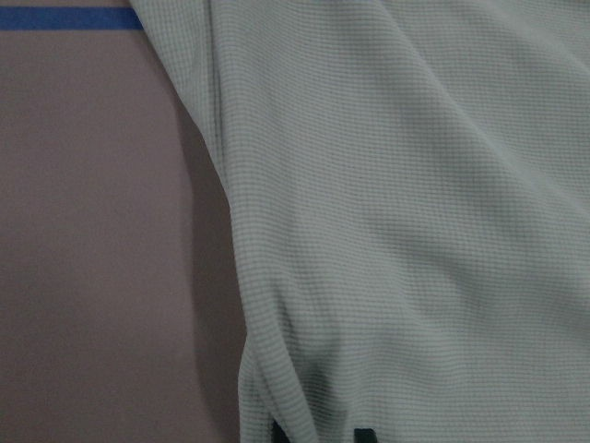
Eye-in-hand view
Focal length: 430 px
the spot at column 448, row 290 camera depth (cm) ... 17.9
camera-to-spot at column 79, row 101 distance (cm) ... 16.7
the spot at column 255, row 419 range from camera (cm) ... 14.7
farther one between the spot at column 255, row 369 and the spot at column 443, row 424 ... spot at column 443, row 424
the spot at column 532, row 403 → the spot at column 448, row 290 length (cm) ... 5.8
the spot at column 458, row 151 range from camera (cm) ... 18.2
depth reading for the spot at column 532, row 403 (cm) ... 17.8
